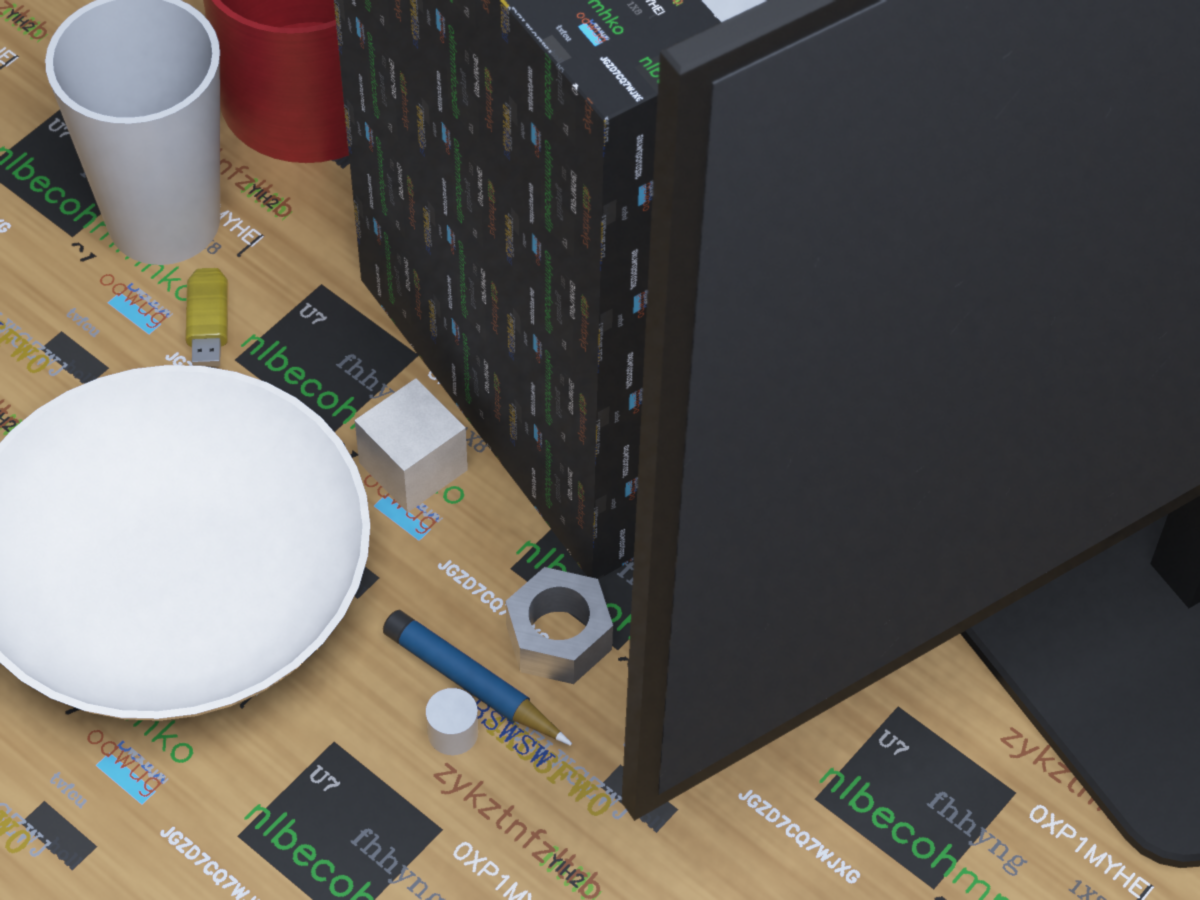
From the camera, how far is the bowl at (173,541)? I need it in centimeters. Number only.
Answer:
112.3
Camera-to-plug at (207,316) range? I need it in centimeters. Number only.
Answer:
117.8
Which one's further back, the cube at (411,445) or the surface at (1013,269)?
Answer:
cube at (411,445)
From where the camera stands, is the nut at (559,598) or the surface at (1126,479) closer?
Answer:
surface at (1126,479)
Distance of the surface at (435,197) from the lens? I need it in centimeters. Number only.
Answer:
105.7
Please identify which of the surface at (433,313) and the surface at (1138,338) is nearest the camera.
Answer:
surface at (1138,338)
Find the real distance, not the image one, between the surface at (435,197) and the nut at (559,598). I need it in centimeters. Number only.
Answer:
17.2
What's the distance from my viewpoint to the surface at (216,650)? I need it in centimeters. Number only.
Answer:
109.5
